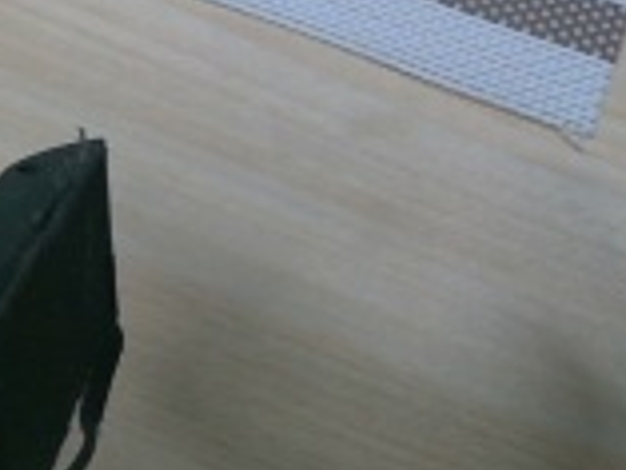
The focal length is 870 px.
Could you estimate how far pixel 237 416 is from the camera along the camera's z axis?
0.117 metres

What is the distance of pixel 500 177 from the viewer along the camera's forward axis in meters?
0.129

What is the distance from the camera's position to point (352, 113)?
13.3 cm

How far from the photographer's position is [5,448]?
0.068m

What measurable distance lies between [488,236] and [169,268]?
0.150ft

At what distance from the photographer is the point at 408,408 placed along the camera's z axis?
11.7 centimetres

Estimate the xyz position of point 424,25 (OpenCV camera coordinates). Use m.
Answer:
(0.018, -0.034, 0.138)

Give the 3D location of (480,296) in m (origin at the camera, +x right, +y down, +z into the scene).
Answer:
(0.023, 0.008, 0.123)

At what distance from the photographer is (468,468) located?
0.115 metres

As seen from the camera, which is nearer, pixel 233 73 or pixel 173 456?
pixel 173 456

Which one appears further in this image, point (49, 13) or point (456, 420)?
point (49, 13)

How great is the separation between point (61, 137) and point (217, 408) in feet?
0.156

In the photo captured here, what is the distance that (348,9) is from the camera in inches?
5.46

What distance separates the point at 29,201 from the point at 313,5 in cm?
7.3

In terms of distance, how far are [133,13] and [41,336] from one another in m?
0.079

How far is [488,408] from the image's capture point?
4.62 inches

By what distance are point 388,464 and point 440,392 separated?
1.2 centimetres

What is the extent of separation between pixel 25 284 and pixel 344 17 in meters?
0.083

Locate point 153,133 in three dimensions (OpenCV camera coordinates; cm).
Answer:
(-2.4, -1.6, 13.1)

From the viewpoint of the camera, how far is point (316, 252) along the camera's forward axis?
0.410 ft
